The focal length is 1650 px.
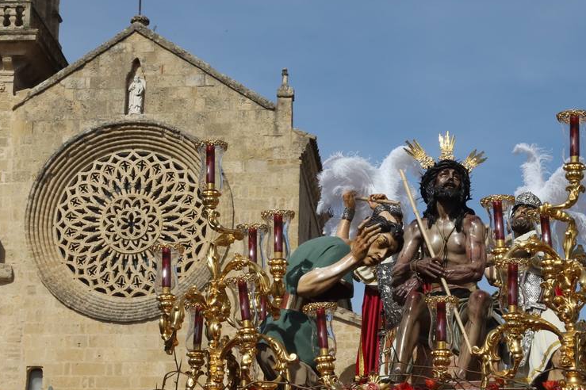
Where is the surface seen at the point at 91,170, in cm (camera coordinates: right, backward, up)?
(-408, -3330, 49)

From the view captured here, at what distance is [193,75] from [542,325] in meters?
20.3

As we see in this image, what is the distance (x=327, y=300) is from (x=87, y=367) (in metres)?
16.6

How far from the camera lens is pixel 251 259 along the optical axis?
15.4 metres

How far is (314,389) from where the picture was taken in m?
14.6

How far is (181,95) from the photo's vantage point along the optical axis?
109ft

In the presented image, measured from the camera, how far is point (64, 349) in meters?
31.9

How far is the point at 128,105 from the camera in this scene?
33.4m

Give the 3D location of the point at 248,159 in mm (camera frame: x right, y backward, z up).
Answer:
(-876, -32482, 696)

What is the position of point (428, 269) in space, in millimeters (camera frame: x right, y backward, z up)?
(1232, -14986, -682)

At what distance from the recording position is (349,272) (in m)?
15.8

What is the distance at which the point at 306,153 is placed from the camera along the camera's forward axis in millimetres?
32703

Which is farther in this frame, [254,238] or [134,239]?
[134,239]

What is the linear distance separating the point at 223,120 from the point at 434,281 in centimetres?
1812

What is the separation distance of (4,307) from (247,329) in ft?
61.7

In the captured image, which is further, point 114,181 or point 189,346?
point 114,181

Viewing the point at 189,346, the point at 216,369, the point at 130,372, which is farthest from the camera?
the point at 130,372

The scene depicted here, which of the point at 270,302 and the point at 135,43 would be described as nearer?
the point at 270,302

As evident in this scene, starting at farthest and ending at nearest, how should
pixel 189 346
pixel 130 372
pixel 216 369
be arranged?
pixel 130 372 → pixel 189 346 → pixel 216 369

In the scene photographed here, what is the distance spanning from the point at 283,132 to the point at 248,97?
1.02 m

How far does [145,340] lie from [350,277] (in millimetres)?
16226

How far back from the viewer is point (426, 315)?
1476 cm

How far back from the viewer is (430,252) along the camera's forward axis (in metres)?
15.1
